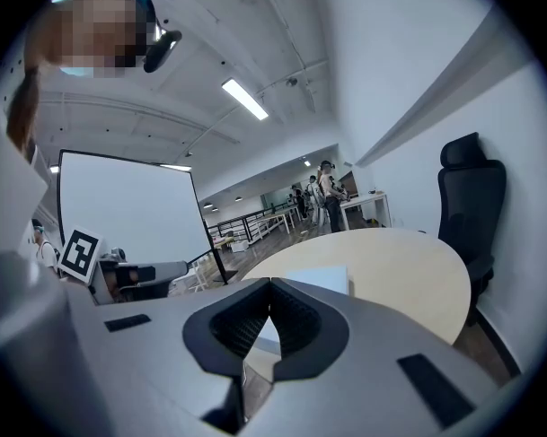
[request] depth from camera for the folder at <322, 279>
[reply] 0.42 meters
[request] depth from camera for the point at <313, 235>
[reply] 3.56 meters
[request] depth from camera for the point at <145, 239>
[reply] 0.71 meters
